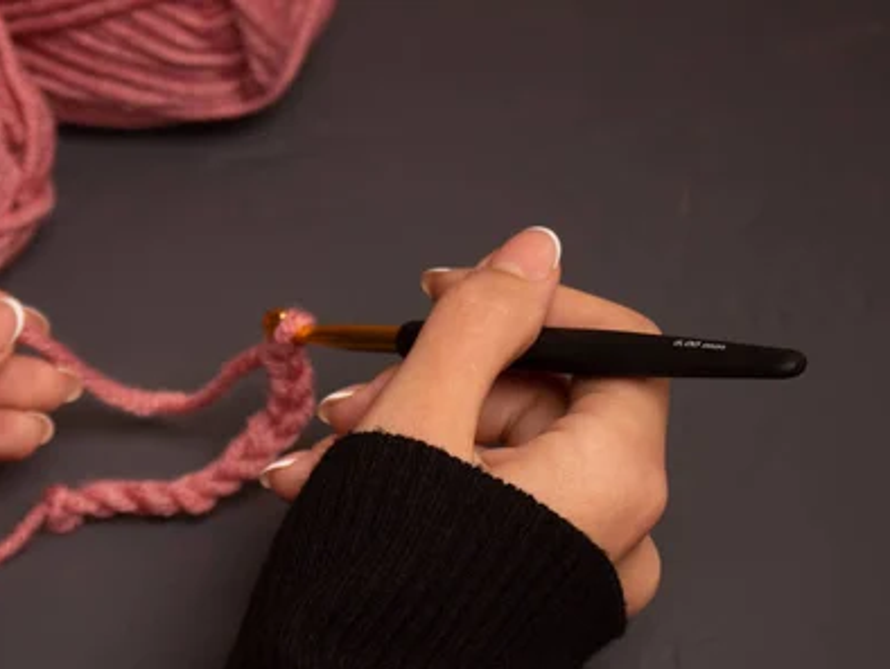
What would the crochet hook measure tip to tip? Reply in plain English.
13.9 cm.

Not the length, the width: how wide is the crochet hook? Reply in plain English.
1.1 cm, roughly.

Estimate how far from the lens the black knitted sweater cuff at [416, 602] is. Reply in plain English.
Roughly 50.2 cm.

